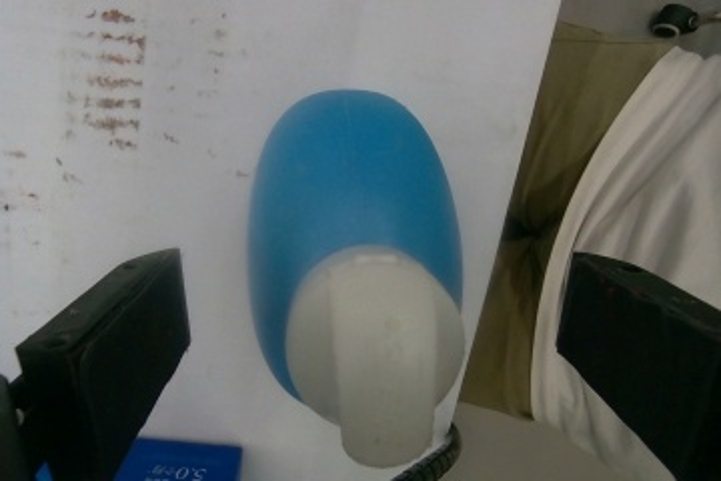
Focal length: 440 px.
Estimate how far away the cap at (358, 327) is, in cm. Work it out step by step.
Actual span ~ 3.4 cm
Opposite edges: (310, 271), (434, 416)
Span in pixels = sqrt((434 - 310)**2 + (416 - 271)**2) = 191 px
Depth = focal length * actual span / span in pixels = 440 * 3.4 / 191 = 7.8 cm
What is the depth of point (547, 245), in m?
0.397
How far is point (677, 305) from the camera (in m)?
0.071
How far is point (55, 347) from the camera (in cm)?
6.0
